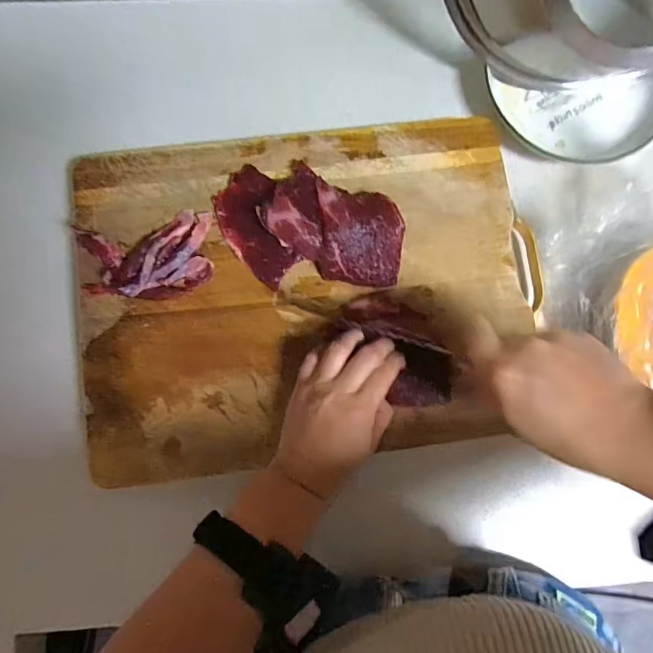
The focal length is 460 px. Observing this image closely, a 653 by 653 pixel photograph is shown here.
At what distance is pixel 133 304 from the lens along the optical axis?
0.380m

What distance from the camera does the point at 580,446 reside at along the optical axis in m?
0.249

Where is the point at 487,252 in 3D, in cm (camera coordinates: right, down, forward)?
(14.1, -6.5, 39.9)

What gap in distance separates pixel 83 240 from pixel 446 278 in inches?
11.99

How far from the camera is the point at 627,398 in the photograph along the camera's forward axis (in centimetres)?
23.9

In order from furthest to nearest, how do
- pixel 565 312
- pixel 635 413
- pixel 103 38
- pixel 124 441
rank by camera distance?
pixel 103 38 → pixel 565 312 → pixel 124 441 → pixel 635 413

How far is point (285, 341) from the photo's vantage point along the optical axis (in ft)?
1.273

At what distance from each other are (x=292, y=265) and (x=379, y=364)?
119 mm

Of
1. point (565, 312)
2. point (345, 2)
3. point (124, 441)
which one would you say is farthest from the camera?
point (345, 2)

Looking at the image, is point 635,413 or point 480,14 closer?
point 635,413

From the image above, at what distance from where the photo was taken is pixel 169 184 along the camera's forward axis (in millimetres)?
397

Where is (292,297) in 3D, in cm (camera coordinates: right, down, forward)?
(-2.9, -2.5, 39.3)

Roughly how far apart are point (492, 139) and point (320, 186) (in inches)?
6.60

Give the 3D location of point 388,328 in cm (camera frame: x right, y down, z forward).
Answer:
(5.1, 0.1, 37.7)

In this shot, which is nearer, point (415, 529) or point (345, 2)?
point (415, 529)

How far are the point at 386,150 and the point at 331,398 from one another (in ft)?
0.764

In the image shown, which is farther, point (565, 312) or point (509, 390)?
point (565, 312)

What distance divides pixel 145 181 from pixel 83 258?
0.085 metres

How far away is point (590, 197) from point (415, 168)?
18.1 centimetres

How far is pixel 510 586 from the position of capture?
1.129 ft

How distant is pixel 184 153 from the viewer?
15.80 inches

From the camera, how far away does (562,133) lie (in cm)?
44.1

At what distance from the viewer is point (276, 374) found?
38.4 cm
